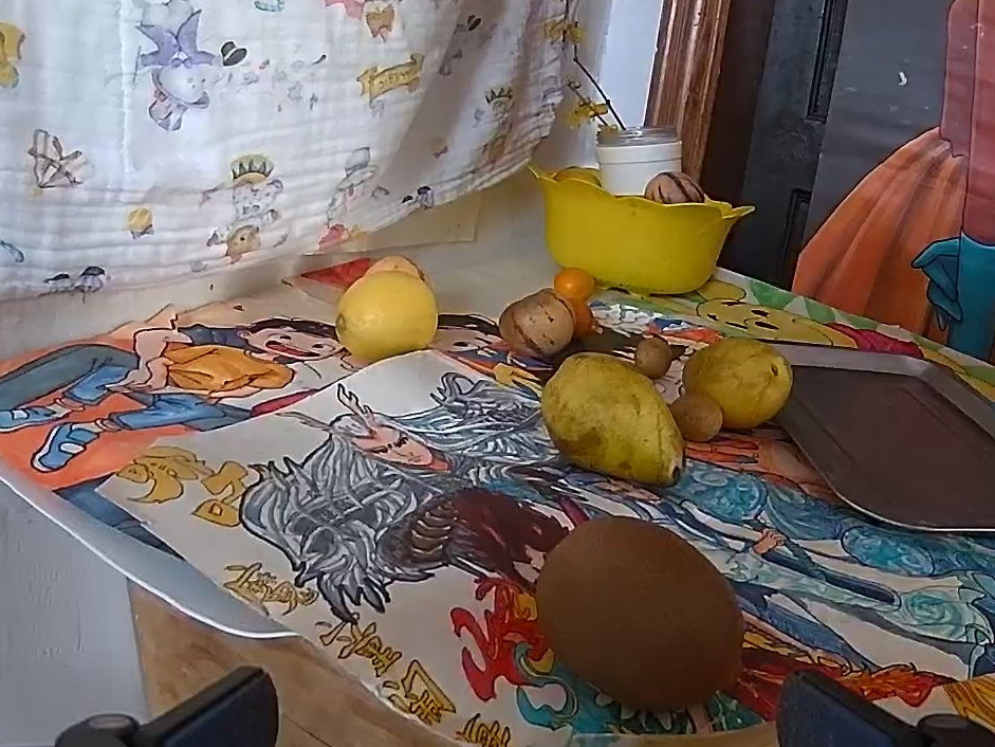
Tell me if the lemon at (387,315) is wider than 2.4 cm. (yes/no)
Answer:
Yes
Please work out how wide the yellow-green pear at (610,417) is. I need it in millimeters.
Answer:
roughly 66 mm
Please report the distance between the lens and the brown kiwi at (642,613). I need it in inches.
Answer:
Roughly 8.2 in.
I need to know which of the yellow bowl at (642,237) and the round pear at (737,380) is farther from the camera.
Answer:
The yellow bowl, by depth.
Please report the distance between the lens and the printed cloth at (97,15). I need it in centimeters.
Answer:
Somewhere near 28.9 cm.
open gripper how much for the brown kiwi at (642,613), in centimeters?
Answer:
6.4 cm or so.
